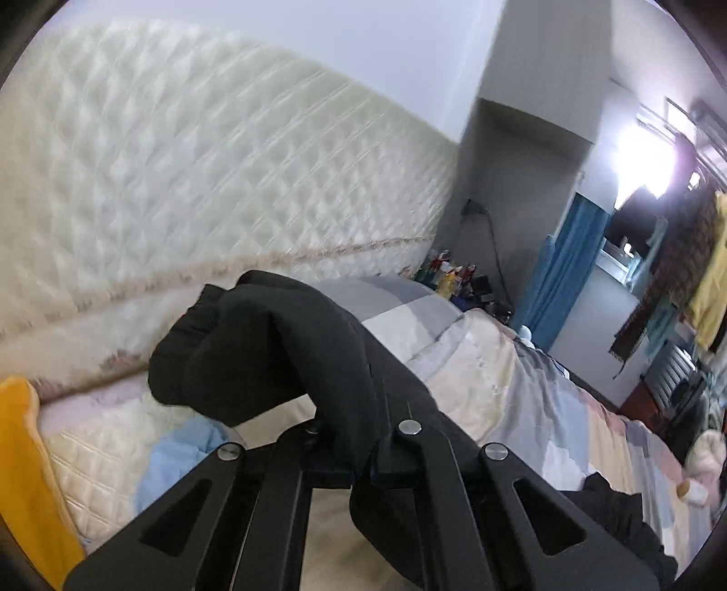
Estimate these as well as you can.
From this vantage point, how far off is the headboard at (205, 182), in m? Around 0.304 meters.
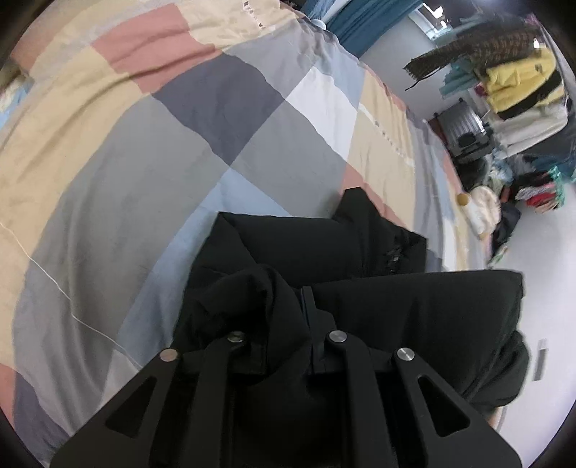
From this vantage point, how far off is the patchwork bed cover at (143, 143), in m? Around 0.191 meters.
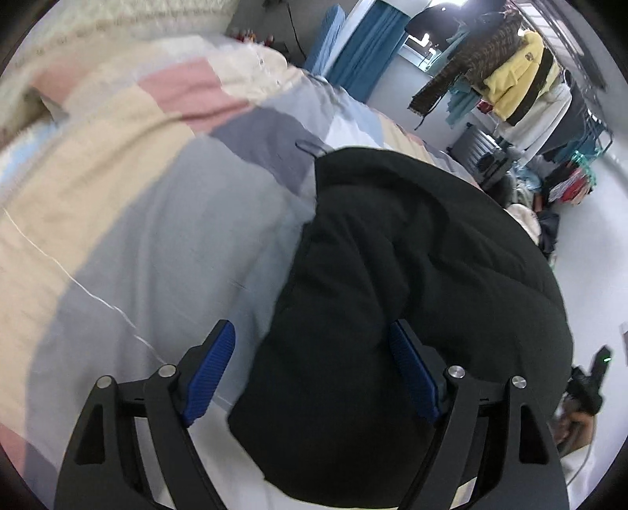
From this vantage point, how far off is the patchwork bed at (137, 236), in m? Around 0.164 meters.
